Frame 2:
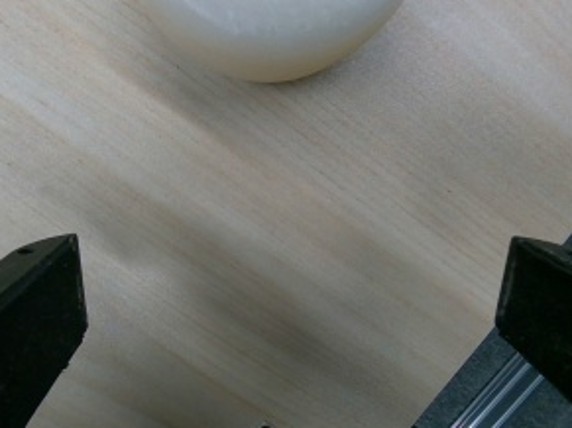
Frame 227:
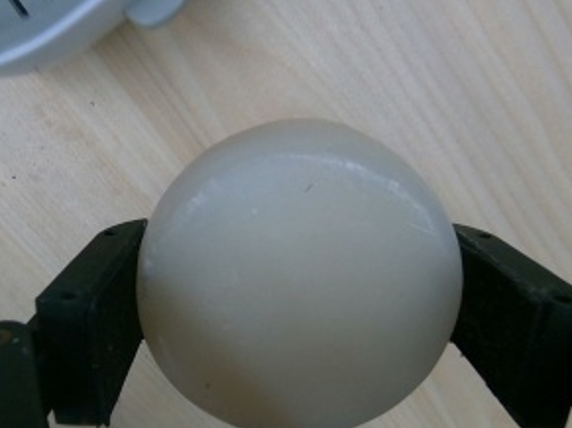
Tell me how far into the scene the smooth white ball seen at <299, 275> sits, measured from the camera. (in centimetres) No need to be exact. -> 8 cm
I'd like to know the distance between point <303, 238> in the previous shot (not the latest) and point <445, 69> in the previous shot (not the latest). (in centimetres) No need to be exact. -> 6 cm
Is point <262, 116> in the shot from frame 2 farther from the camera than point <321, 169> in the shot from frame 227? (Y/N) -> Y
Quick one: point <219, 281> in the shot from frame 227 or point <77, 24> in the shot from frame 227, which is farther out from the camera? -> point <77, 24> in the shot from frame 227
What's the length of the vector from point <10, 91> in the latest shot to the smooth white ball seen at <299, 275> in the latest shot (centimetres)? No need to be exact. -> 14 cm
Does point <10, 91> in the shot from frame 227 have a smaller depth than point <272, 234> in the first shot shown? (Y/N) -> N
